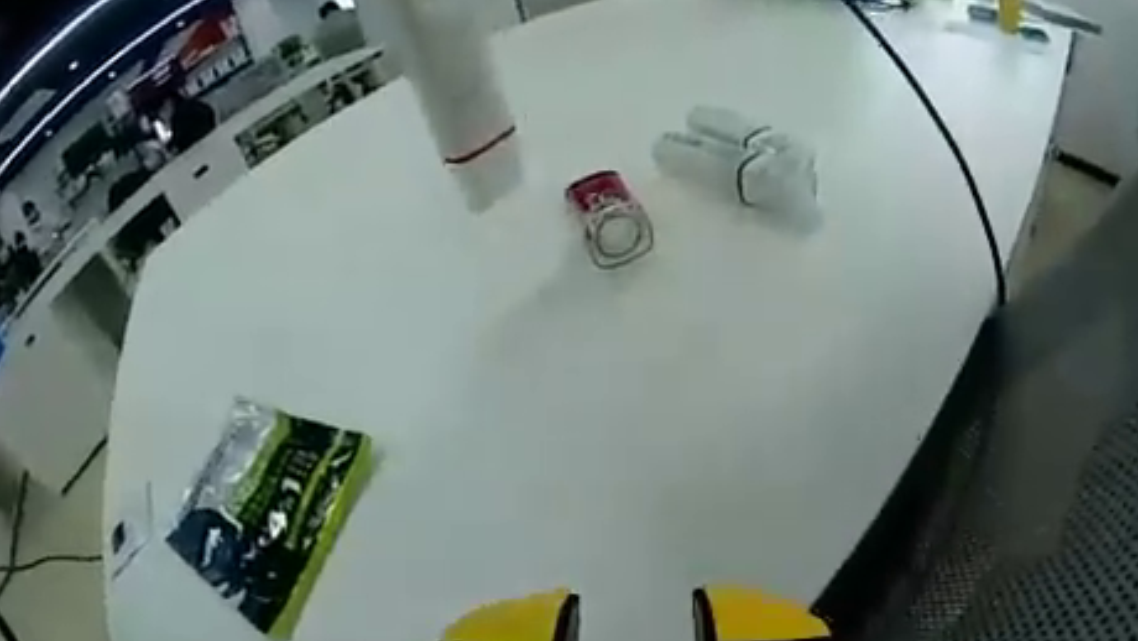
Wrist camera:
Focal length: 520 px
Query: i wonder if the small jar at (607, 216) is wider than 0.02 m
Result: yes
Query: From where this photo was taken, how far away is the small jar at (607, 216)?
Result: Looks like 28.6 cm.
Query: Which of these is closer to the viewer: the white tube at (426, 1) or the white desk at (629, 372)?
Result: The white tube is nearer.
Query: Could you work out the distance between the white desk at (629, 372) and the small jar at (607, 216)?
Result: My estimate is 9.7 cm.
